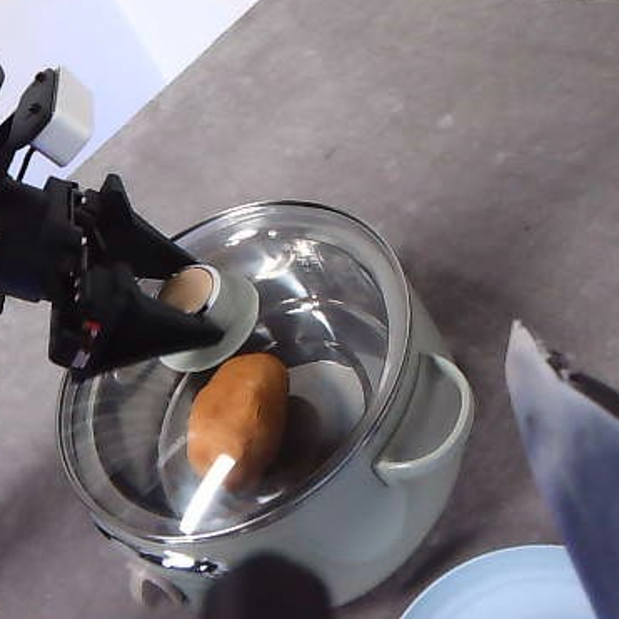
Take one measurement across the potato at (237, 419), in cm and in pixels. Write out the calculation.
Real span ≈ 6.0 cm
Edges: (190, 410), (282, 429)
Apparent span = sqrt((282 - 190)^2 + (429 - 410)^2) = 94 px
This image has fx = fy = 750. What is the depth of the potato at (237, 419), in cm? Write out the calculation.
Distance = focal length * real span / apparent span = 750 * 6.0 / 94 = 47.9 cm
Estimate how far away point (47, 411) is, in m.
0.700
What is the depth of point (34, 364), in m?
0.752
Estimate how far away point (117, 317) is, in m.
0.397
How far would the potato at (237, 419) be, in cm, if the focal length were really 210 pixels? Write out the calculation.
Distance = focal length * real span / apparent span = 210 * 6.0 / 94 = 13.4 cm
